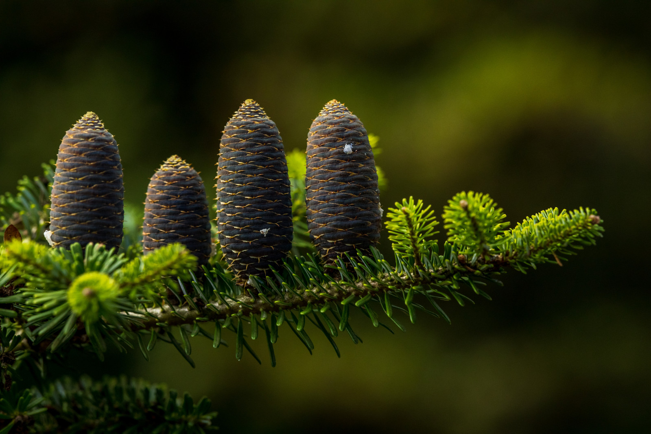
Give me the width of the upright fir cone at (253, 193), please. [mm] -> 27
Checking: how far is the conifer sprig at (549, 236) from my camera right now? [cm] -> 20.7
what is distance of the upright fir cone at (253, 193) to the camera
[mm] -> 236
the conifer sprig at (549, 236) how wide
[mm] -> 18
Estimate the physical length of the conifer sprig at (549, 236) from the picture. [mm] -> 35
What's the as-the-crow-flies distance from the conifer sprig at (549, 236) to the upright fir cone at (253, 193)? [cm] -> 10.4
